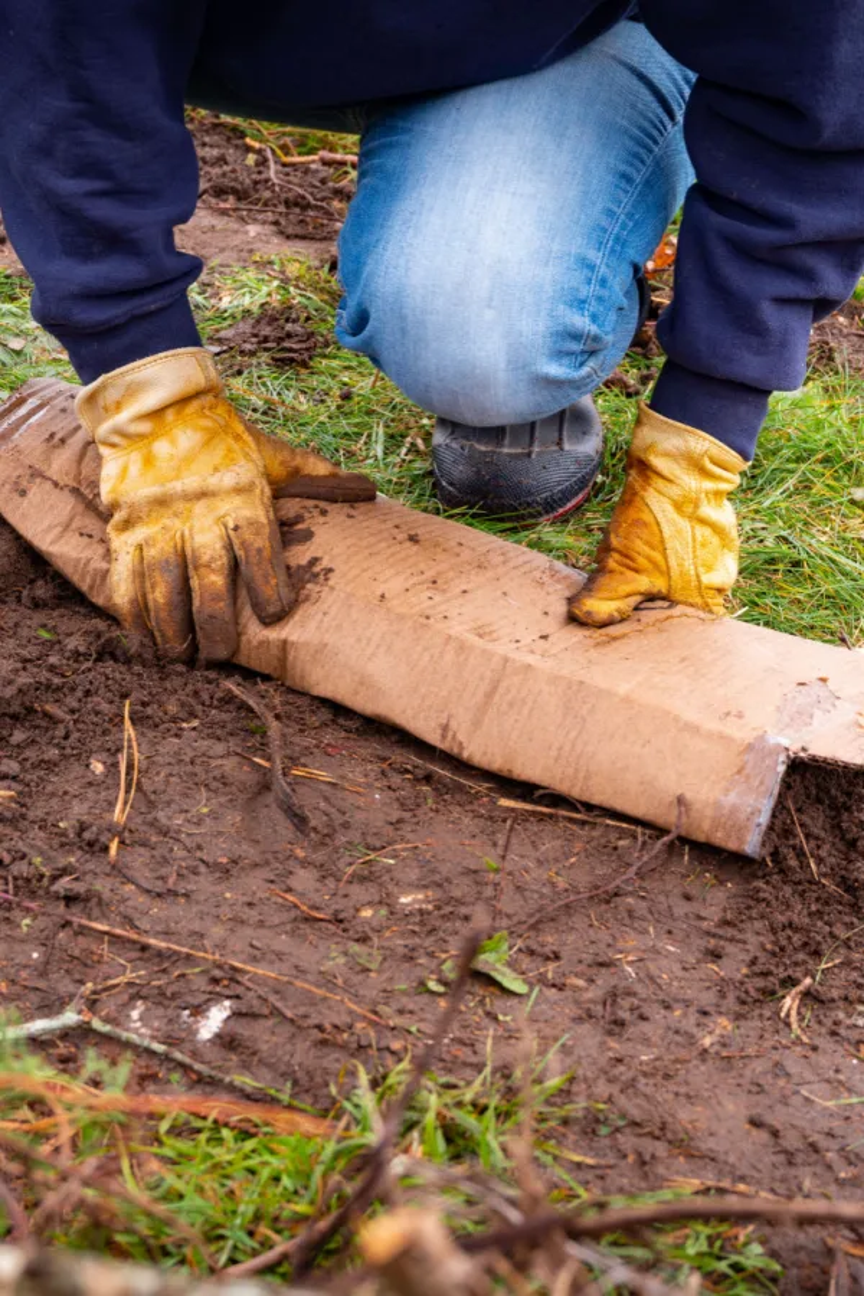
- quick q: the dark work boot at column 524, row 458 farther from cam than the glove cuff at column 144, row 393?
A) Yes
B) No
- A
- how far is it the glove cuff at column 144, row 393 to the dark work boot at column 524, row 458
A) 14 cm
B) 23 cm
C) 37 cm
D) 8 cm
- C
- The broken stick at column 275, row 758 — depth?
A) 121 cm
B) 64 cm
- A
